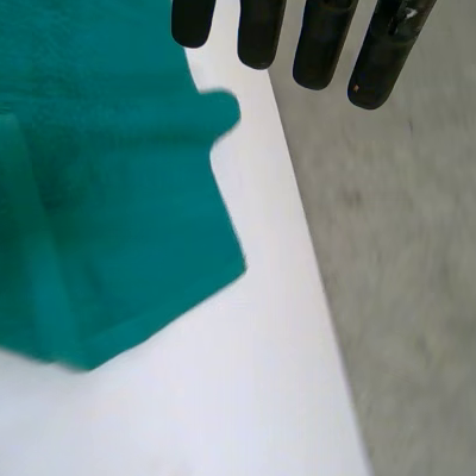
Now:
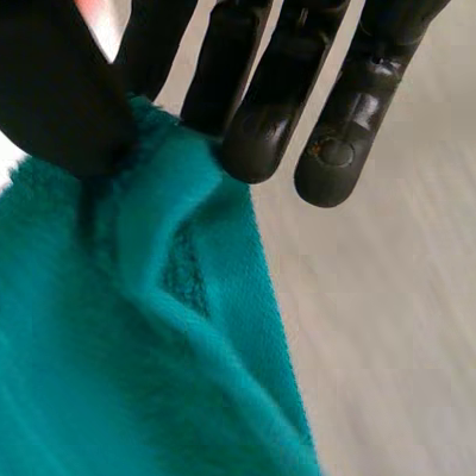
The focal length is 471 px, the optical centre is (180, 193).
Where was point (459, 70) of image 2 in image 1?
out of view
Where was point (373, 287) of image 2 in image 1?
[468, 130]
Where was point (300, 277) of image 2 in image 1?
[393, 123]
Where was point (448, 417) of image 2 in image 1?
out of view
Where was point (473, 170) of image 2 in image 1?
out of view
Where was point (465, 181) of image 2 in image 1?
out of view
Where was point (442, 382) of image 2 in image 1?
out of view
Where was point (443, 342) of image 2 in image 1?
out of view
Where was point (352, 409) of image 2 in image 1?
[435, 242]
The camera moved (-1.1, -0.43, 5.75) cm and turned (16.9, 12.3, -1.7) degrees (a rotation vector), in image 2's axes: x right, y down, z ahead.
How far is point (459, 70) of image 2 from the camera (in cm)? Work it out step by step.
Same point in image 1: out of view, so can't triangulate
Depth by eye ~ 58.9 cm
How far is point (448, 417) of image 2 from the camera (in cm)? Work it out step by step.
Same point in image 1: out of view, so can't triangulate
Depth by eye ~ 49.5 cm
